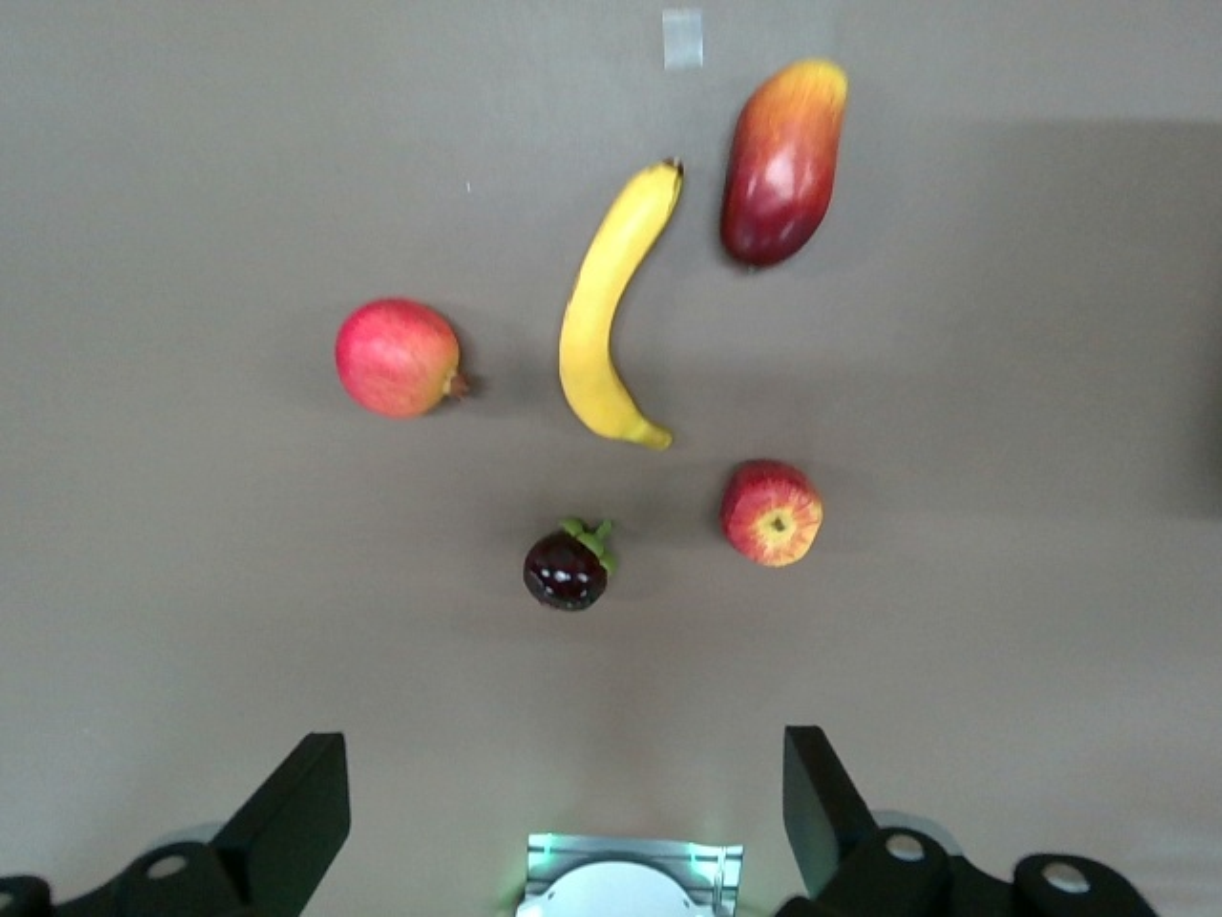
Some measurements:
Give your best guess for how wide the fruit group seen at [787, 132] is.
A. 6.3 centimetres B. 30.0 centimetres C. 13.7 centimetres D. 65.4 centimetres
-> A. 6.3 centimetres
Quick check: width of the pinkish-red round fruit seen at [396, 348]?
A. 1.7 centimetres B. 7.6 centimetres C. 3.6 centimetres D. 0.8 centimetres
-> B. 7.6 centimetres
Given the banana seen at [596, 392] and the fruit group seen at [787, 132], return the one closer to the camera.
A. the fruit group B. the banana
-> A. the fruit group
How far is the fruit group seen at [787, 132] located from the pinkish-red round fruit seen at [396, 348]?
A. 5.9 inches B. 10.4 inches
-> B. 10.4 inches
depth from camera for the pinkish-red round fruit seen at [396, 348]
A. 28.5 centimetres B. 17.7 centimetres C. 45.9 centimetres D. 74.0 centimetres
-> C. 45.9 centimetres
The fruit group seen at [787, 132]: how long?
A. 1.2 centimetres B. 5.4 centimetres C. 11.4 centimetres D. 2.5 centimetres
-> C. 11.4 centimetres
